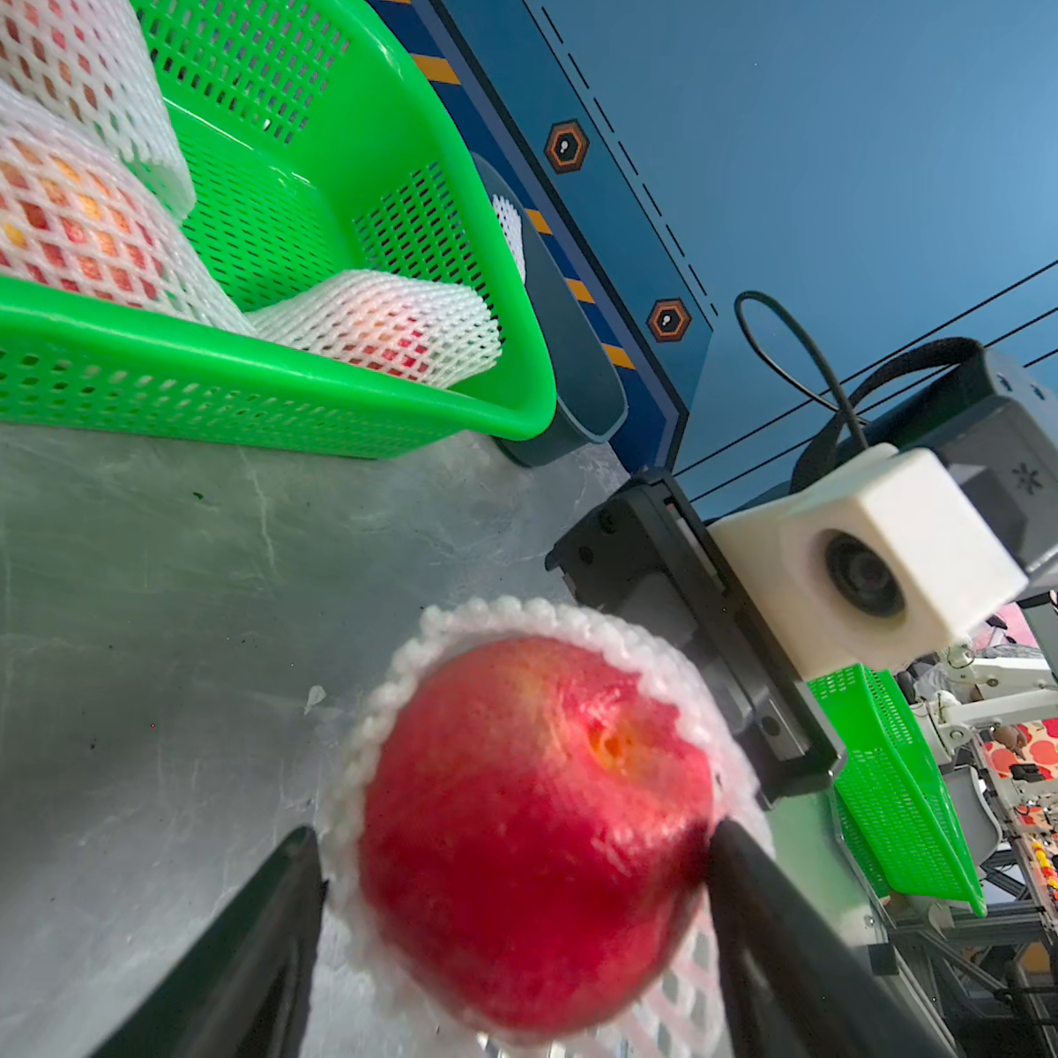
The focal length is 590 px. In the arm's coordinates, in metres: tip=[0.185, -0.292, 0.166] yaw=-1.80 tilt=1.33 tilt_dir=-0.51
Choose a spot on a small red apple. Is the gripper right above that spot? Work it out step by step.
Small red apple: at (533, 823)
Where the gripper would land: (520, 854)
Gap right in the image ≈ -0.013 m (measured parallel to the ground, though from here the point appears right of the landing spot)
Gap up in the image ≈ -0.001 m
Image right, in the arm's axes = (cos(yaw), sin(yaw)) = (cos(-1.80), sin(-1.80)) = (-0.227, -0.974)
Image up, in the arm's axes = (-sin(yaw), cos(yaw)) = (0.974, -0.227)
Move = gap right × image right + gap up × image up = -0.013 × (-0.227, -0.974) + (-0.001) × (0.974, -0.227) = (0.002, 0.013) m
New position = tip + move = (0.185, -0.292) + (0.002, 0.013) = (0.187, -0.279) m
Length of the move = √(0.002² + 0.013²) = 0.013 m
Lined up (within 0.02 m)? 0.013 < 0.02, so yes
